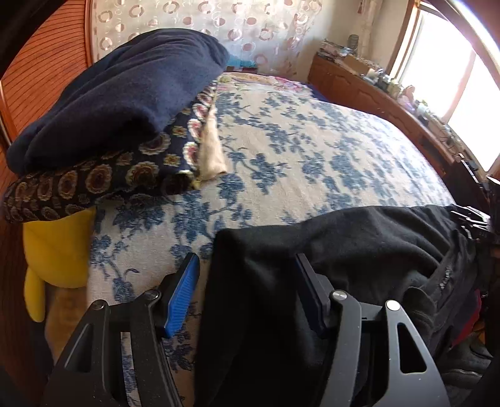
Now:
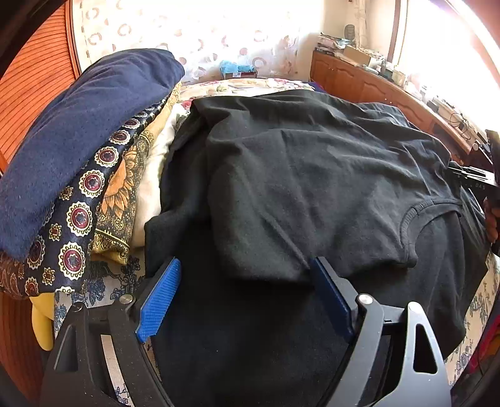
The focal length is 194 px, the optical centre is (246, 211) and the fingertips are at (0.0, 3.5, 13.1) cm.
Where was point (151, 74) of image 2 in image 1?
[209, 54]
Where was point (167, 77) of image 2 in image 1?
[220, 60]
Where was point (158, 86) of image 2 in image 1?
[217, 65]
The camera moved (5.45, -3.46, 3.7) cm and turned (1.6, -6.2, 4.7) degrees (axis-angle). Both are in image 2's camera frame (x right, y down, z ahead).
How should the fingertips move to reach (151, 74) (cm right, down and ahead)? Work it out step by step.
Same point in image 1: (209, 54)
Lens distortion: too large to triangulate
Estimated depth ~ 13.6 cm
Right of the camera ~ -9.2 cm
Down from the camera ~ -13.3 cm
From the fingertips = (right, down, depth) - fingertips = (-9.2, -13.3, 13.6) - (0.0, 3.5, 13.1) = (-9.2, -16.8, 0.5) cm
Between the fingers? no
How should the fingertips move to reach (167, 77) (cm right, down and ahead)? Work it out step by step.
Same point in image 1: (220, 60)
Lens distortion: too large to triangulate
Estimated depth ~ 14.9 cm
Right of the camera ~ -8.0 cm
Down from the camera ~ -13.5 cm
From the fingertips = (right, down, depth) - fingertips = (-8.0, -13.5, 14.9) - (0.0, 3.5, 13.1) = (-8.0, -17.0, 1.8) cm
Between the fingers? no
